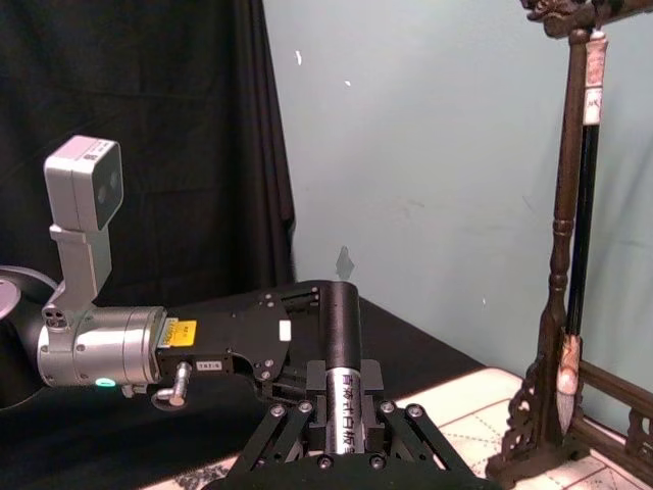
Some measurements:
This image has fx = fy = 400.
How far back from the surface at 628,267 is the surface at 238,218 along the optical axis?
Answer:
24.1 inches
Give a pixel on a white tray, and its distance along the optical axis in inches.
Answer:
The camera can't see the white tray from here.
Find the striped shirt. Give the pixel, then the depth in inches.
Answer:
I can't see the striped shirt here.
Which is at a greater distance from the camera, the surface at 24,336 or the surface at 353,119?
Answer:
The surface at 353,119
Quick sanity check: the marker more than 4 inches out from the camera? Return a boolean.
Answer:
True
